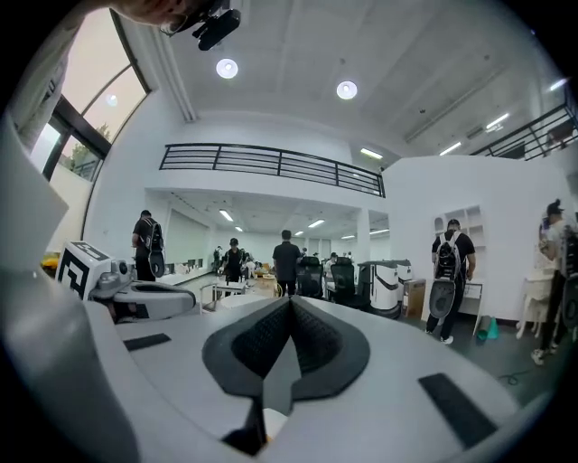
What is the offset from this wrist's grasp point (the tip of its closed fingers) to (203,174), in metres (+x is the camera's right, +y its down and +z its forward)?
(-1.888, -1.291, 2.436)

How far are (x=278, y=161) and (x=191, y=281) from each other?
553.7 centimetres

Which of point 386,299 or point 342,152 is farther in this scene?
point 342,152

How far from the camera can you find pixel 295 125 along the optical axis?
3.471 meters

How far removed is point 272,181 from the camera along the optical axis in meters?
2.805

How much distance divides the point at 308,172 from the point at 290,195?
951mm

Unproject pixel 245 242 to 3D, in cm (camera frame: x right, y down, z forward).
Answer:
(-239.6, 62.3, 693.4)

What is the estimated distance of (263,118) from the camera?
10.605ft

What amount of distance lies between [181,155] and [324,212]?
4.459 metres

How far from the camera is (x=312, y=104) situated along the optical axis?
3250 millimetres

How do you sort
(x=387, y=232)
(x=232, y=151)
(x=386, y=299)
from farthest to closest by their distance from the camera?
1. (x=387, y=232)
2. (x=232, y=151)
3. (x=386, y=299)

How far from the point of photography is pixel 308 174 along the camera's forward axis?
319.4cm

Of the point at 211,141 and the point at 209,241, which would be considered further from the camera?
the point at 209,241

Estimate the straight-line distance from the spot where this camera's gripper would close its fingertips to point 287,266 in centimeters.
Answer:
227.3

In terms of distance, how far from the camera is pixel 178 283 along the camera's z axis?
12.894 feet

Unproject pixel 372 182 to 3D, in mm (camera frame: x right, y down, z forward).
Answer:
(2527, -1508, 3712)

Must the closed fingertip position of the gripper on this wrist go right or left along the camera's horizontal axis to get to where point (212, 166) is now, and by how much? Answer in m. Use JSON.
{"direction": "left", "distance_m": 1.816}

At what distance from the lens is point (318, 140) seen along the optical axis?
356.1 centimetres

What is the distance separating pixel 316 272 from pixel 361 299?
35.60 inches

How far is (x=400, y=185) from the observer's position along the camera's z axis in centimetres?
284.4

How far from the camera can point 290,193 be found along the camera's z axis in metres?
2.849

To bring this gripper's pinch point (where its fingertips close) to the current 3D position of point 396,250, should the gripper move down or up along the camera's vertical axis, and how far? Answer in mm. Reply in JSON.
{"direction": "down", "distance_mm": 424}

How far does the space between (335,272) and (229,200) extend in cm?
335.3

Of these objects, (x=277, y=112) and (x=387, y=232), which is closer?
(x=277, y=112)

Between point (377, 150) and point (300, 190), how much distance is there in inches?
152.92

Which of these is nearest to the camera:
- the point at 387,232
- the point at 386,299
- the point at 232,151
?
the point at 386,299

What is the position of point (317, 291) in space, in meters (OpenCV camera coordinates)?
(0.457, 1.041, 2.201)
